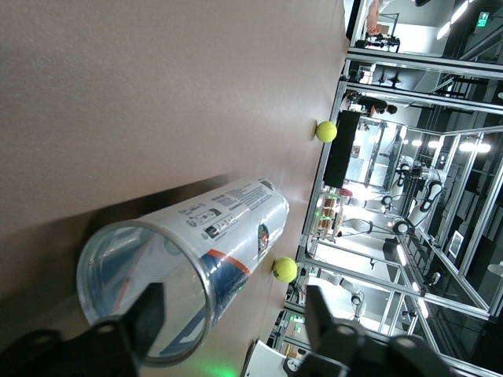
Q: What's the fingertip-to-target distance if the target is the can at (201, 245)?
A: around 4 centimeters
